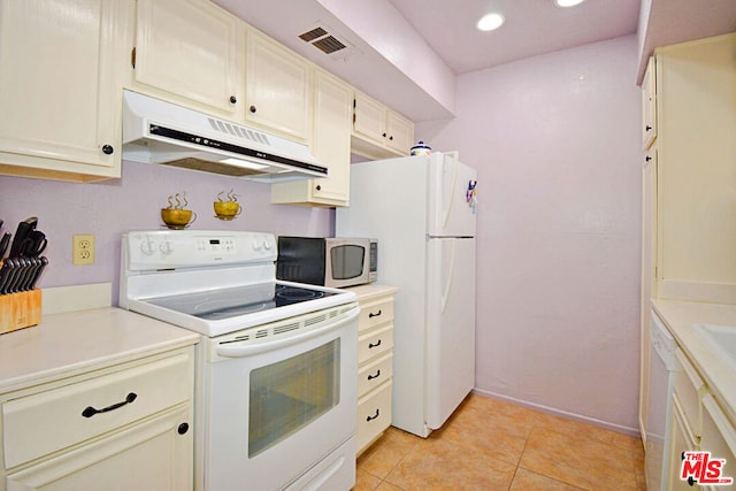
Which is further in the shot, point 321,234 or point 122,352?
point 321,234

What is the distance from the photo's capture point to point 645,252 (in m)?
2.11

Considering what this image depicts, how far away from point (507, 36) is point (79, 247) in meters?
2.66

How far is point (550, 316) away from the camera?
100 inches

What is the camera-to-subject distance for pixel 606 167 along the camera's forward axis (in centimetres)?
235

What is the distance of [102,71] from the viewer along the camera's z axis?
1.23 meters

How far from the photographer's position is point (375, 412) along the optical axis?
2031mm

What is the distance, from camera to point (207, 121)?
146 centimetres

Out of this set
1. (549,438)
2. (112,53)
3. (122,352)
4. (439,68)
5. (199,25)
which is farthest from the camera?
(439,68)

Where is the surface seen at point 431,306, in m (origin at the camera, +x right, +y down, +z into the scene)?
(0.39, 0.37, 2.17)

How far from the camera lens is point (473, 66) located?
2.77 meters

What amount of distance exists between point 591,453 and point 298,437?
5.82ft

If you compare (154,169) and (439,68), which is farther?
(439,68)

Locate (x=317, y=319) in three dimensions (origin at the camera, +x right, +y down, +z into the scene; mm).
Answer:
(-201, 296, 1436)

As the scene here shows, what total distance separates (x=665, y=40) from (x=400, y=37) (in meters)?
1.35

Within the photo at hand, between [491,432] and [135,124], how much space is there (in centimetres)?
249

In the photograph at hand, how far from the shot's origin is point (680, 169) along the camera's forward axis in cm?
178

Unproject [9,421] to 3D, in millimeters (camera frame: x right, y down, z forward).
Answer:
(-776, 381, 774)

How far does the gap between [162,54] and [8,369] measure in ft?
3.82

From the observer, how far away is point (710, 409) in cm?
85

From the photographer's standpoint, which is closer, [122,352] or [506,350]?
[122,352]

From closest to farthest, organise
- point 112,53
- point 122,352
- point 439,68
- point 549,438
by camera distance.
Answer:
point 122,352, point 112,53, point 549,438, point 439,68

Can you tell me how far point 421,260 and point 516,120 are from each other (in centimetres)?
138
